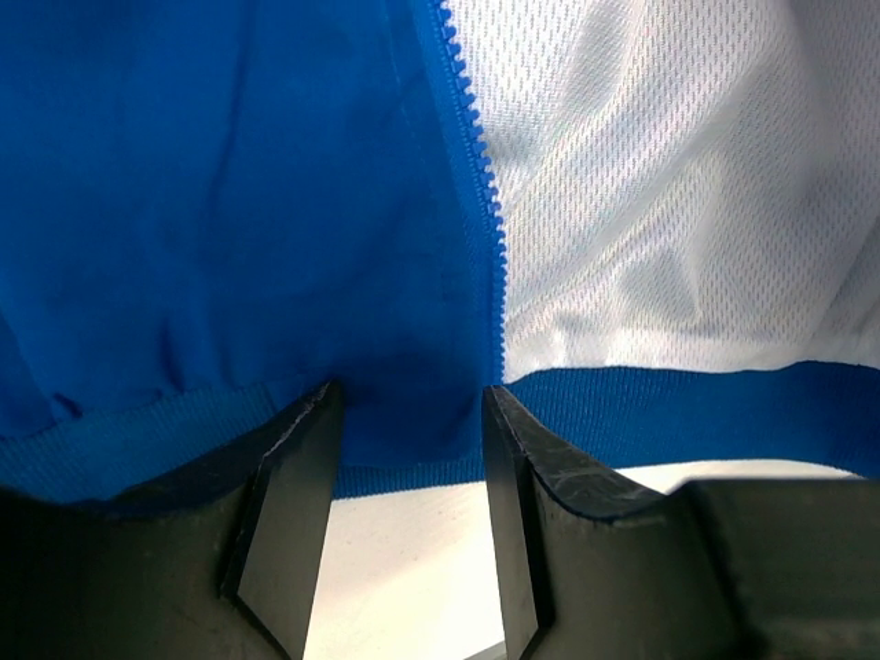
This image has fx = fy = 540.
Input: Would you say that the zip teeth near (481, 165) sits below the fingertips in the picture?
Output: No.
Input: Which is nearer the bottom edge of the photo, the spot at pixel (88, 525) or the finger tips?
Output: The spot at pixel (88, 525) is nearer the bottom of the photo than the finger tips.
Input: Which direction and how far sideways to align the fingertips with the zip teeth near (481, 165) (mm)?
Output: Best guess: 18 mm right.
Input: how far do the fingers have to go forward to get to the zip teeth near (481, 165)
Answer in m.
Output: Roughly 0.035 m.
